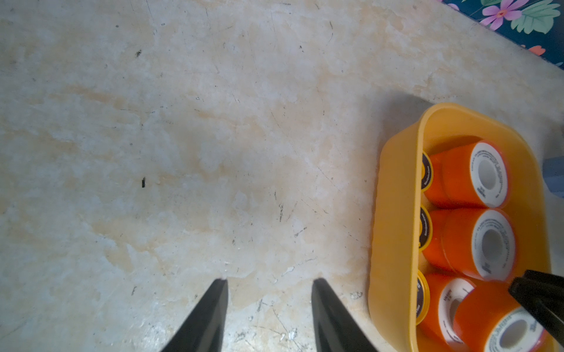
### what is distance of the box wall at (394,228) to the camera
Approx. 189 mm

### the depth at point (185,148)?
Approx. 199 mm

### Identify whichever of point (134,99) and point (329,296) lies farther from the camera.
Point (134,99)

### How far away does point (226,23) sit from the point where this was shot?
Approx. 235 mm

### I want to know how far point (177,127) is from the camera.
Approx. 201 mm

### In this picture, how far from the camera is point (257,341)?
Approx. 184 mm

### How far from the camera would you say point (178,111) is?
Approx. 204 mm

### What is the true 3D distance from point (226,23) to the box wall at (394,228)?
Approx. 282 mm

